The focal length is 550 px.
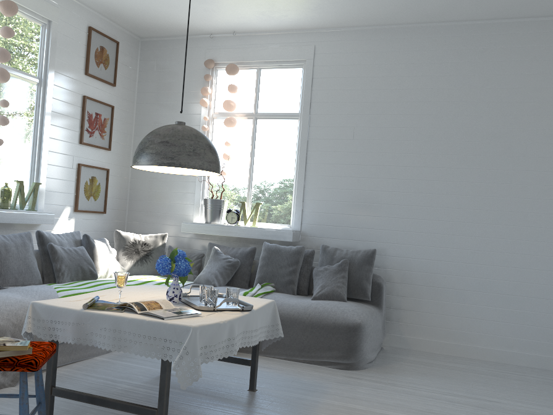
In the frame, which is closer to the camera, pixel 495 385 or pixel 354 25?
pixel 495 385

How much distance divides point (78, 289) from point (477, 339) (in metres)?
4.16

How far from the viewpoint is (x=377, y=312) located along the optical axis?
5.77 m

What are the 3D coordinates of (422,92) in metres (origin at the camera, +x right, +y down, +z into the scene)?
(1.66, -1.30, 6.24)

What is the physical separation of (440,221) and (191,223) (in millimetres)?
2985

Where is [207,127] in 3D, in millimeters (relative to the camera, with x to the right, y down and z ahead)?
(-890, -1028, 7082)

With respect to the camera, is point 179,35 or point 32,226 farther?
point 179,35

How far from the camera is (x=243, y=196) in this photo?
7021 millimetres

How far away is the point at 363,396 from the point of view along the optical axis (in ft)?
13.8

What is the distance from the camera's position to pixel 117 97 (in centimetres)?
721

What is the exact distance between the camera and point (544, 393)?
4699mm

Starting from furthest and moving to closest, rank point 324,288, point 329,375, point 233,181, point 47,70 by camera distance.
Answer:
point 233,181, point 47,70, point 324,288, point 329,375

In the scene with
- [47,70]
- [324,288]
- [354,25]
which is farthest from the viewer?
[354,25]

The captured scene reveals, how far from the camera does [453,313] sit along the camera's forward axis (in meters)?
5.99

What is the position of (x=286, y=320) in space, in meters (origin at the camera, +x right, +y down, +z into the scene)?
(0.09, 1.08, 5.21)

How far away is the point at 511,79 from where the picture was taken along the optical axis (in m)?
5.93

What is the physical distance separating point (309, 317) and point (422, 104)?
2794 mm

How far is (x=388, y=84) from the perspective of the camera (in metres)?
6.38

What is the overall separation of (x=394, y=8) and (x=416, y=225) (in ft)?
7.76

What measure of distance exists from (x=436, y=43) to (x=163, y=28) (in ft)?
11.2

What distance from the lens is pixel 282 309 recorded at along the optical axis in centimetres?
531

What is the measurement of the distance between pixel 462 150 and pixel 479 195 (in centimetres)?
52

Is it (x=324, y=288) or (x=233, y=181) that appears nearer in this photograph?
(x=324, y=288)
